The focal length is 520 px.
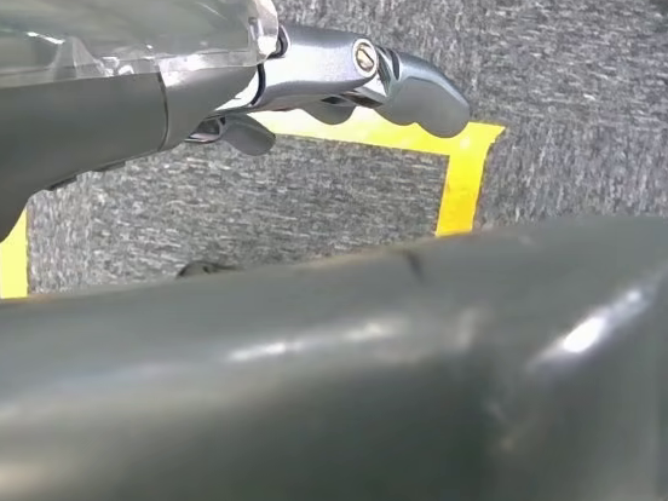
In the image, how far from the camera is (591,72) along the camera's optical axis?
47.0 cm

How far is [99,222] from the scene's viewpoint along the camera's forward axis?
557 millimetres

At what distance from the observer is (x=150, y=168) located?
0.536 meters

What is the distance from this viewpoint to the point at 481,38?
474 millimetres

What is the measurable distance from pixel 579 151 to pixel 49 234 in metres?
0.552

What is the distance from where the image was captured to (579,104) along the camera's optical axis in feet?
1.567

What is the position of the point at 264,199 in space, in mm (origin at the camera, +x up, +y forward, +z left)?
(52, 531, 71)

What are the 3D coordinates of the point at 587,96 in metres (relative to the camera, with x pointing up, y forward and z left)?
(0.142, 0.475, -0.233)

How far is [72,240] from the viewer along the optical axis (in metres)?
0.566

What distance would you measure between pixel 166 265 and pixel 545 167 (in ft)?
1.306

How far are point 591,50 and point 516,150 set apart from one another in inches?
4.25

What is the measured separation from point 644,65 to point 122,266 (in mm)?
550

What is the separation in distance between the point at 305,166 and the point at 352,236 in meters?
0.085

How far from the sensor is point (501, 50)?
0.474m

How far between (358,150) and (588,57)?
0.224m

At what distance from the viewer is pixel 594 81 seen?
471mm

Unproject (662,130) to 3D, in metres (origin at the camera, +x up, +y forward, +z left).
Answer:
(0.111, 0.474, -0.303)

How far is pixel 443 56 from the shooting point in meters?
0.481
